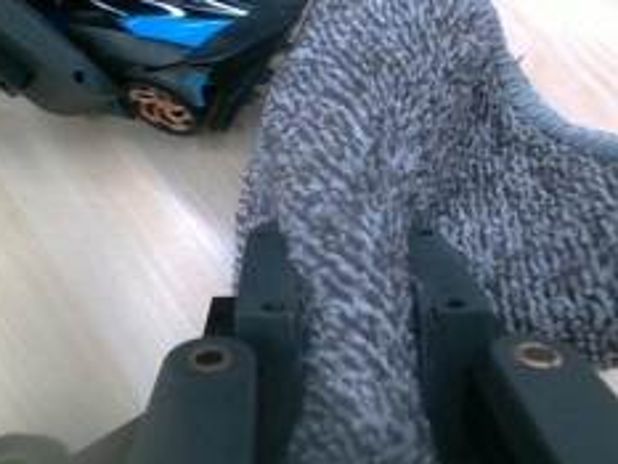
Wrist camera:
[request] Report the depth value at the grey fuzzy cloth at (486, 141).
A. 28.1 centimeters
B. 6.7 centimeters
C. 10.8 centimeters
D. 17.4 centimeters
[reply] C
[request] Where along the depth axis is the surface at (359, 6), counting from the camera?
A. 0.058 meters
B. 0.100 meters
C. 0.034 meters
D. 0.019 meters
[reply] B
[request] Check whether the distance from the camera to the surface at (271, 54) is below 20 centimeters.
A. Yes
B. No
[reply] A
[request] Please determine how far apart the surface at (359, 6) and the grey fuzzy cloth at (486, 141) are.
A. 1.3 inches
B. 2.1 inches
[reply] A
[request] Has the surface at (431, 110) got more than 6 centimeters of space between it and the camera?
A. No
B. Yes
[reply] B
